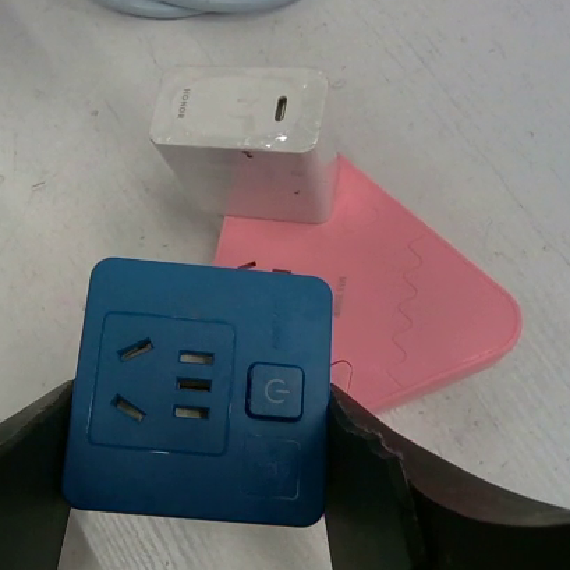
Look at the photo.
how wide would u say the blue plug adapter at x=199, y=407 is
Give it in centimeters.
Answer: 5.7 centimeters
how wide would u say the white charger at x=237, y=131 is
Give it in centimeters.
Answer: 5.7 centimeters
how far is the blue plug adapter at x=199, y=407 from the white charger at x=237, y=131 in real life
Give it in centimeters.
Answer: 8.9 centimeters
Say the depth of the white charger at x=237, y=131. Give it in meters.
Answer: 0.165 meters
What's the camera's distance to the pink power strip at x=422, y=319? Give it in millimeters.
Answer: 195 millimeters
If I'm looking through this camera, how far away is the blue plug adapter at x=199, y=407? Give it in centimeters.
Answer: 12.2 centimeters
